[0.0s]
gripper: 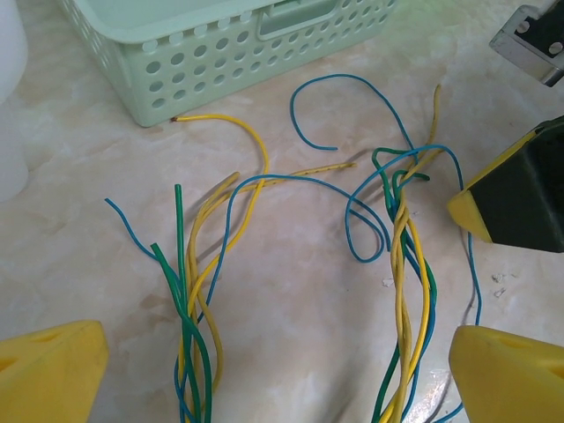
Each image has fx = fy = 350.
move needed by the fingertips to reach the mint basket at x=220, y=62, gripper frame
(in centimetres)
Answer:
3.6 centimeters left / 6.3 centimeters up / 16.1 centimeters forward.
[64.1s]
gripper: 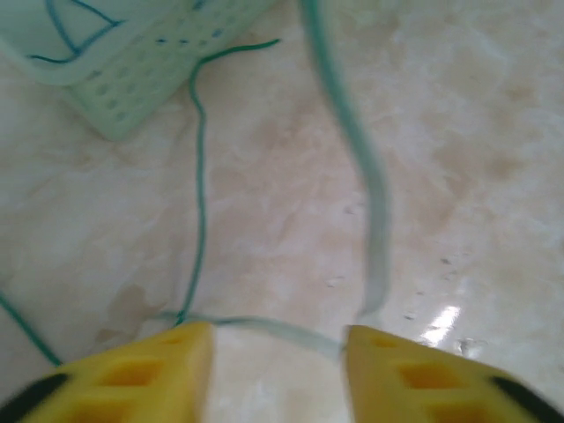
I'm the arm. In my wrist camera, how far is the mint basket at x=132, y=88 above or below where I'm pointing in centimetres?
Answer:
4.9 centimeters up.
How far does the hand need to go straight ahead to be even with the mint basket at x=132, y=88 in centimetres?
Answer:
Approx. 14.8 centimeters.
